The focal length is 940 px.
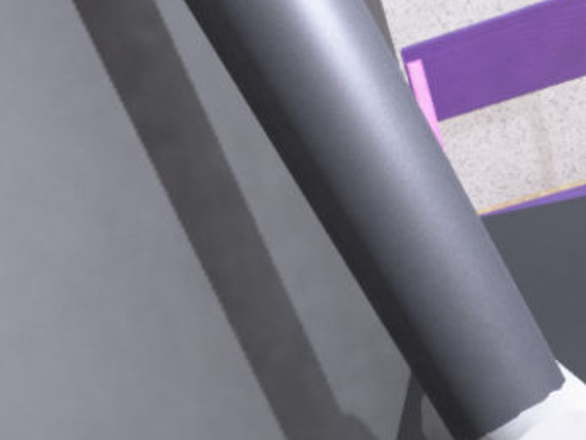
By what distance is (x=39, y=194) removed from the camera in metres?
0.43

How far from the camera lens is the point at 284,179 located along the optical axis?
2.524 feet

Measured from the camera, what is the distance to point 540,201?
1.99m

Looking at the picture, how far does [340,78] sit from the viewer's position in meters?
0.47

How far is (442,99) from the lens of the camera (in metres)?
1.93

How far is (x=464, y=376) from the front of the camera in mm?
537

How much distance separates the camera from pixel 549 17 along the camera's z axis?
187.4 cm

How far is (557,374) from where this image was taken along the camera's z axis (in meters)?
0.57

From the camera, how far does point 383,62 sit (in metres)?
0.49
